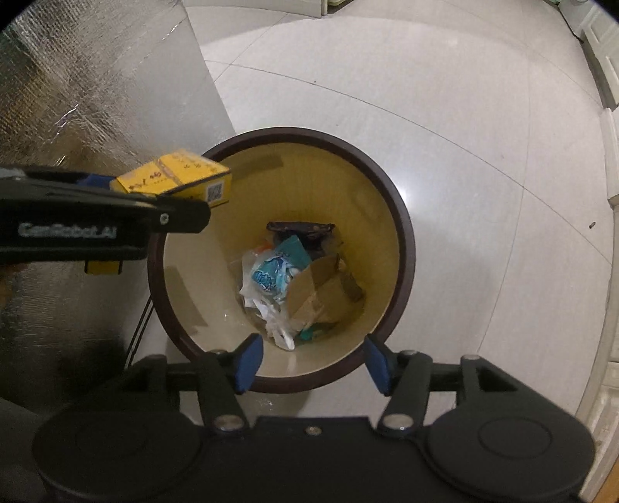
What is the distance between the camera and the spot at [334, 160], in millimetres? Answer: Maybe 283 mm.
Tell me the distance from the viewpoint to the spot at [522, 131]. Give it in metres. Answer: Somewhere near 0.560 m.
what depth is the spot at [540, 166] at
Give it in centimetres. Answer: It's about 54.3 cm away.
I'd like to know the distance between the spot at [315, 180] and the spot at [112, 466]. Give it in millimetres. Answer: 335 mm or so.
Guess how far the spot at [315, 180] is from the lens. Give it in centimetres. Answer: It's roughly 33.4 cm from the lens.
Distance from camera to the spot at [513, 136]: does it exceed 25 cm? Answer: yes
